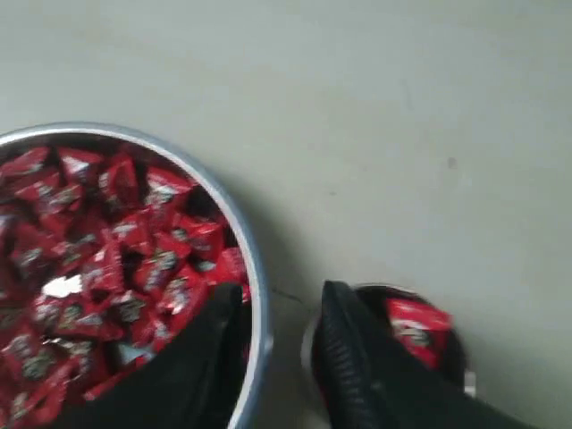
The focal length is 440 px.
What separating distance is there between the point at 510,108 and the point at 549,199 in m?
0.068

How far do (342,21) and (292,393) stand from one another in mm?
264

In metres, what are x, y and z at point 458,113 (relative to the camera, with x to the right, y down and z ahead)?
(0.120, -0.057, 0.306)

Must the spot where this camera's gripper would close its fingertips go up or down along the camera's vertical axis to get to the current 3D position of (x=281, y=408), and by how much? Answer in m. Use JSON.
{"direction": "down", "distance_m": 0.085}

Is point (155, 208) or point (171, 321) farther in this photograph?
point (155, 208)

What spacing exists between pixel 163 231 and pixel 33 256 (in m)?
0.076

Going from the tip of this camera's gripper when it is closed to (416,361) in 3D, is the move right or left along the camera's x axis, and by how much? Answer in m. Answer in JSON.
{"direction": "right", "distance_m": 0.024}

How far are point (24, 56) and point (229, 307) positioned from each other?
331 millimetres

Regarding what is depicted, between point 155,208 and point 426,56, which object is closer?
point 155,208

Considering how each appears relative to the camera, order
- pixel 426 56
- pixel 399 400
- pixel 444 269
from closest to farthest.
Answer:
pixel 399 400 < pixel 444 269 < pixel 426 56

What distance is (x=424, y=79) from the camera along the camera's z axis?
1.041 feet

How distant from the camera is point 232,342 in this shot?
101mm

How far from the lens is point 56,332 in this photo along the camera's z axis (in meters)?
0.241

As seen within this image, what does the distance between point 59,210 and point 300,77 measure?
18.4cm

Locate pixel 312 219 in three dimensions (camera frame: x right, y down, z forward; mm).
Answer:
(18, 15, 283)

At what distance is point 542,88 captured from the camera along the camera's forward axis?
310 mm

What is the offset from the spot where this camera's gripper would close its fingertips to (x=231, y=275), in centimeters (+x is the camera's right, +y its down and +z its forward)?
(-3.0, 1.4, 13.2)

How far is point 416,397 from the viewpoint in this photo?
0.220 ft

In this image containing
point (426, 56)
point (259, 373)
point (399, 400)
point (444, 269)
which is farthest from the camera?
point (426, 56)

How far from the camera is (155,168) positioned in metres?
0.273

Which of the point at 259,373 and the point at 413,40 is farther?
the point at 413,40

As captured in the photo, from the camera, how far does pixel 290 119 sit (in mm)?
310

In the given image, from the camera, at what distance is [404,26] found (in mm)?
335

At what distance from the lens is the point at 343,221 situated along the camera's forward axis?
28.2 centimetres

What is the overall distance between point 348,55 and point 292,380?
22.6 centimetres

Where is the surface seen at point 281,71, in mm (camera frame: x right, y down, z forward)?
(-2, -92, 325)

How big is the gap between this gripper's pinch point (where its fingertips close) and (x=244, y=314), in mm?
119
